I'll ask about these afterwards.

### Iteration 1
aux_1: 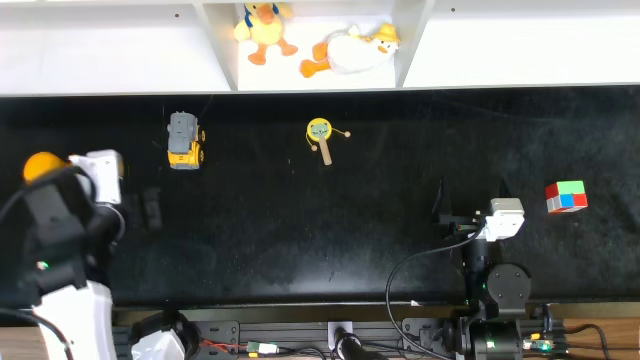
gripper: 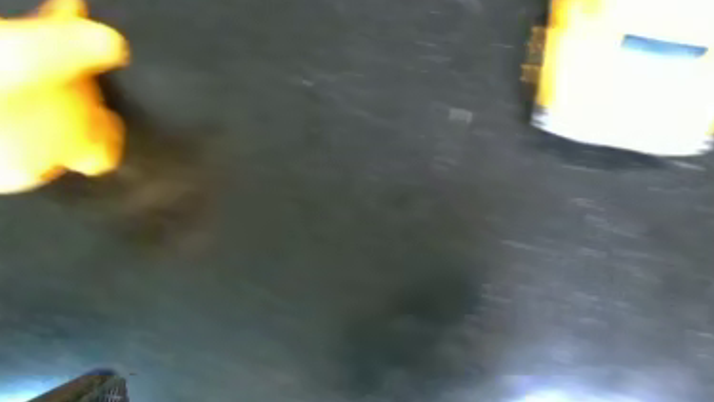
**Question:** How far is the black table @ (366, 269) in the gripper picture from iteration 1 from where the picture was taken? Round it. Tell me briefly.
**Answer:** Approximately 24 cm.

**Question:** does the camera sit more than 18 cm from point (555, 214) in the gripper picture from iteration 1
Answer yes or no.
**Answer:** yes


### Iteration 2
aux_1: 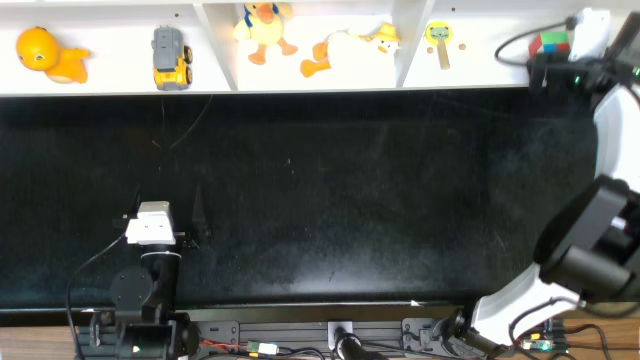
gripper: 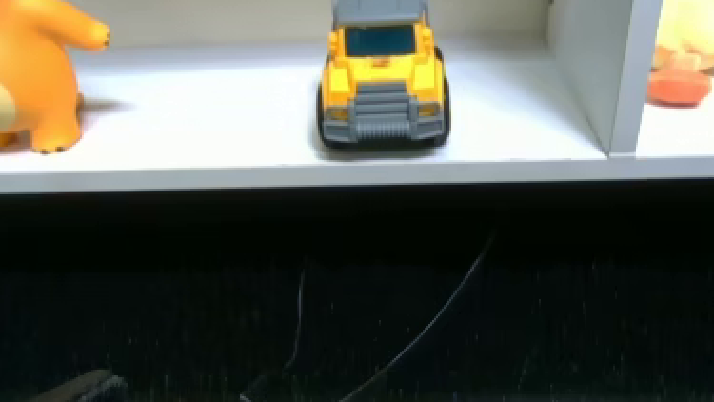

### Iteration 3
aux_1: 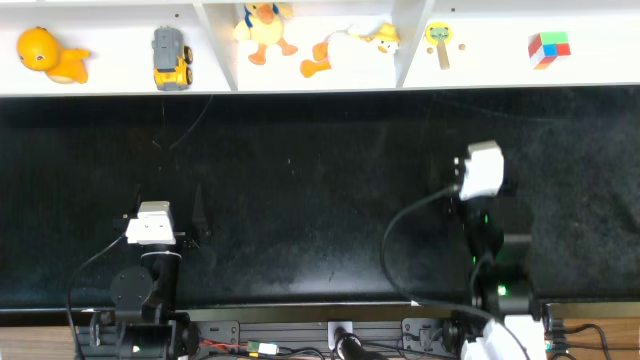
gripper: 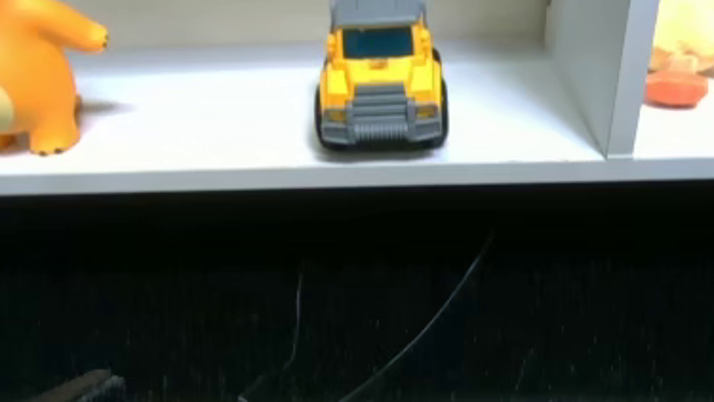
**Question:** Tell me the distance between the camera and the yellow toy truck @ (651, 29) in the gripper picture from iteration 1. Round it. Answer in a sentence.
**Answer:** The camera is 18 cm from the yellow toy truck @ (651, 29) in the gripper picture from iteration 1.

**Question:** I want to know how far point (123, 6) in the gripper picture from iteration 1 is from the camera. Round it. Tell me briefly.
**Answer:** Maybe 27 cm.

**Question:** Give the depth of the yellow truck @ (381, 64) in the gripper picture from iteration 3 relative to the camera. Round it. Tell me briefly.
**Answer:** 28 cm from the camera.

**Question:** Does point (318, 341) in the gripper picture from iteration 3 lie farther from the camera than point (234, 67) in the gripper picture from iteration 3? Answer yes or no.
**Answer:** no

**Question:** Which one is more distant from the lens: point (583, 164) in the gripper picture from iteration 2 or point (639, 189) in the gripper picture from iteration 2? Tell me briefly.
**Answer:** Point (639, 189) in the gripper picture from iteration 2, by depth.

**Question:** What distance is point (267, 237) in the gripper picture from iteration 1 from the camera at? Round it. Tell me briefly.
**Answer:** It's 24 cm away.

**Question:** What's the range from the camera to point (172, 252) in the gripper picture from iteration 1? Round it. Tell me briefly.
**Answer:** It's 25 cm away.

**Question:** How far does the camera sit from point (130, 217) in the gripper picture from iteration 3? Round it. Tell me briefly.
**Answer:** Around 45 cm.

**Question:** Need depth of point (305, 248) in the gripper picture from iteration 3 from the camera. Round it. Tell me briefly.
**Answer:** 40 cm, roughly.

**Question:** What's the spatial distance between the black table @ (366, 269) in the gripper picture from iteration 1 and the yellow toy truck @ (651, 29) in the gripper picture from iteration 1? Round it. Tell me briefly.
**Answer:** approx 13 cm

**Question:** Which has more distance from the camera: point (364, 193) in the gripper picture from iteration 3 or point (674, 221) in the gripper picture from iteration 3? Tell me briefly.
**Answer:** Point (364, 193) in the gripper picture from iteration 3 is deeper.

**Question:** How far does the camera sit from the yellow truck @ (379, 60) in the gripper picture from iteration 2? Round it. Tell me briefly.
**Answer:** Close to 28 cm.

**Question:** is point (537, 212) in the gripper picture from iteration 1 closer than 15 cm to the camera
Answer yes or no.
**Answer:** no

